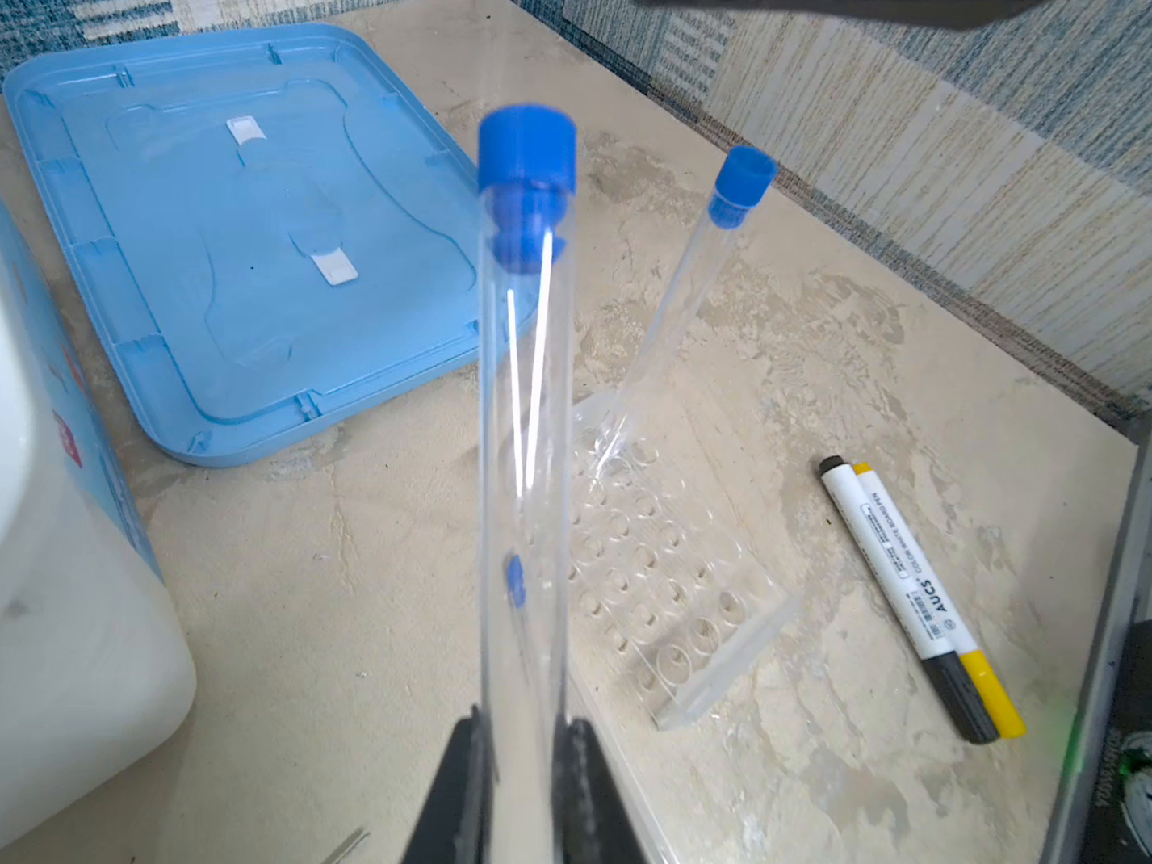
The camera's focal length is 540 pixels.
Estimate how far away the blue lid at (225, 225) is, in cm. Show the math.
Real size ≈ 25.2 cm
Edge pixels: (78, 286), (448, 134)
Size in the image = sqrt((448 - 78)^2 + (286 - 134)^2) = 400 px
Depth = focal length * real size / size in the image = 540 * 25.2 / 400 = 34.0 cm
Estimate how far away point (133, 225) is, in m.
0.318
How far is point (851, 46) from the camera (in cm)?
44.1
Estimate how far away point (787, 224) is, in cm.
45.4
